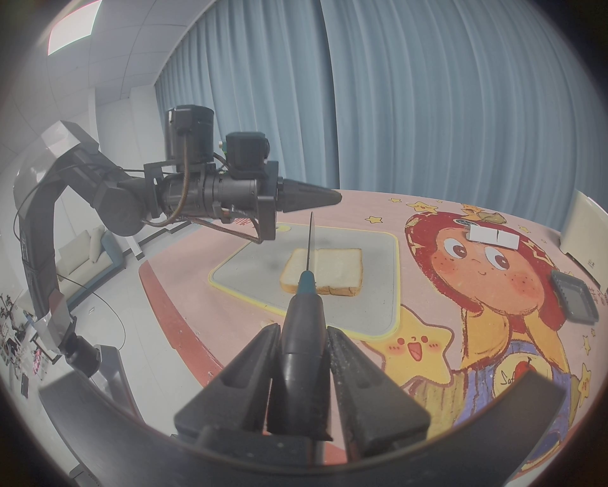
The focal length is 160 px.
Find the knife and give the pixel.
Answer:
[305, 299]

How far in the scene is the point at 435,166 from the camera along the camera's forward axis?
2.113 ft

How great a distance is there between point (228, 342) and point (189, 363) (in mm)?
46

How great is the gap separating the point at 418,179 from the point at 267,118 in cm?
109.4

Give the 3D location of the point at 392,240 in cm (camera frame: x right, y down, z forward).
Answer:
(14.3, -0.5, 24.7)

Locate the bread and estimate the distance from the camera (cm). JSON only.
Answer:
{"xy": [329, 268], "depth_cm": 19.8}

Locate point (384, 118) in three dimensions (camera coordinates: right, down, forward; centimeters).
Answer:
(41.2, -64.7, 66.9)

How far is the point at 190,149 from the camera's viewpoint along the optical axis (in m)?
0.128

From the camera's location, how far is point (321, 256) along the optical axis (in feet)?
0.725

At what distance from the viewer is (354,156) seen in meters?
0.851

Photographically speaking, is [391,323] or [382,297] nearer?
[391,323]

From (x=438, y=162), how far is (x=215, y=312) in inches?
40.01

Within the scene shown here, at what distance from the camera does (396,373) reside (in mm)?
97

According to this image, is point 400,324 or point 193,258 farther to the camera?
point 193,258

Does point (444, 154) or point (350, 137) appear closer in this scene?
point (444, 154)

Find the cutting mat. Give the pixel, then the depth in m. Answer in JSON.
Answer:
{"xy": [254, 266], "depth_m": 0.231}

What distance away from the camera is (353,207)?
39.3cm

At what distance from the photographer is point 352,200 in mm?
435

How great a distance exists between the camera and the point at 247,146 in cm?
12.9

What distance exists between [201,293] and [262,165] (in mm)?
179
